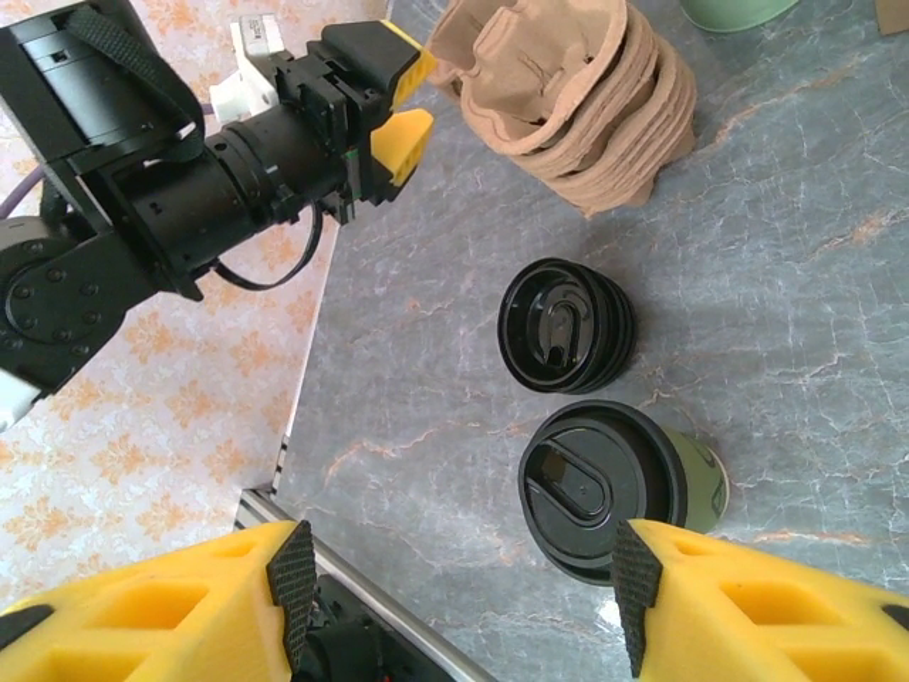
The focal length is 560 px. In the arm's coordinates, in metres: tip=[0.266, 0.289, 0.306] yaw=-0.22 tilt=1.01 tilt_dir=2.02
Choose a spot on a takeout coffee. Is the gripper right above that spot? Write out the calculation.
Takeout coffee: at (604, 490)
Where the gripper would land: (841, 506)
Error right in the picture ≈ -0.071 m
Error up in the picture ≈ 0.009 m
Picture right, in the arm's axes = (cos(yaw), sin(yaw)) = (cos(-0.22), sin(-0.22)) = (0.976, -0.218)
Picture up, in the arm's axes = (-sin(yaw), cos(yaw)) = (0.218, 0.976)
Move = error right · picture right + error up · picture up = -0.071 · (0.976, -0.218) + 0.009 · (0.218, 0.976) = (-0.067, 0.024) m
Goal = tip + move = (0.266, 0.289) + (-0.067, 0.024) = (0.199, 0.313) m
Distance to move = √((-0.067)² + 0.024²) = 0.071 m
Lined up (within 0.02 m)? 0.071 ≥ 0.02, so no
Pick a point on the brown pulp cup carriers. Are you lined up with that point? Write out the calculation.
Brown pulp cup carriers: at (580, 95)
Where the gripper would land: (841, 506)
Error right in the picture ≈ -0.058 m
Error up in the picture ≈ 0.210 m
Picture right, in the arm's axes = (cos(yaw), sin(yaw)) = (cos(-0.22), sin(-0.22)) = (0.976, -0.218)
Picture up, in the arm's axes = (-sin(yaw), cos(yaw)) = (0.218, 0.976)
Move = error right · picture right + error up · picture up = -0.058 · (0.976, -0.218) + 0.210 · (0.218, 0.976) = (-0.011, 0.218) m
Goal = tip + move = (0.266, 0.289) + (-0.011, 0.218) = (0.255, 0.507) m
Distance to move = √((-0.011)² + 0.218²) = 0.218 m
Lined up (within 0.02 m)? 0.218 ≥ 0.02, so no
